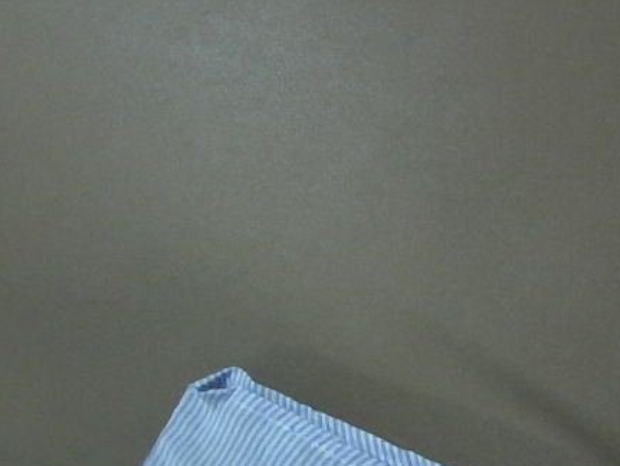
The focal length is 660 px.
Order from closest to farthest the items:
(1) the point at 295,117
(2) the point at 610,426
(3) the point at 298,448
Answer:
1. (2) the point at 610,426
2. (3) the point at 298,448
3. (1) the point at 295,117

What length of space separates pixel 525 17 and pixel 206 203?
0.441 feet

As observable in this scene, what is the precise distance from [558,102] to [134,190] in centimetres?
15.9

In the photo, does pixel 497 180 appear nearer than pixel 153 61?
Yes

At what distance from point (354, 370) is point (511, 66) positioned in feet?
0.40

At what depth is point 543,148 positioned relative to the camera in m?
0.23

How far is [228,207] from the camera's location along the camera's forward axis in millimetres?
250

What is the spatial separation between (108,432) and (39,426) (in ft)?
0.09

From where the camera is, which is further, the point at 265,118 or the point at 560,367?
the point at 265,118

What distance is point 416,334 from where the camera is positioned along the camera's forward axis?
0.22 metres

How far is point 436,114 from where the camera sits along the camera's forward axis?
0.24m

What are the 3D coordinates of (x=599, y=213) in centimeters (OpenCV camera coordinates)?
(9.7, -0.7, 22.0)

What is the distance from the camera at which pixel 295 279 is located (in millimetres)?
238

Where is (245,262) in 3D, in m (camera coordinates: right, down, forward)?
(-0.024, 0.011, 0.244)

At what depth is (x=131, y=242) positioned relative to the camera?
10.10 inches

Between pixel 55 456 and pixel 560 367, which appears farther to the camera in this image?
pixel 55 456

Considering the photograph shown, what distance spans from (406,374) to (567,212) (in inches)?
3.05

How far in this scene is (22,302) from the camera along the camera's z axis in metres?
0.26

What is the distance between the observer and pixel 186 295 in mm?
247

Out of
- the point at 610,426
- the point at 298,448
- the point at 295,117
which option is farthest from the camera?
the point at 295,117

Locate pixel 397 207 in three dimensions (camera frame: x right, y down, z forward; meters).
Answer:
(0.031, -0.009, 0.235)

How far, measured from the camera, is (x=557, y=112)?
23.0 centimetres
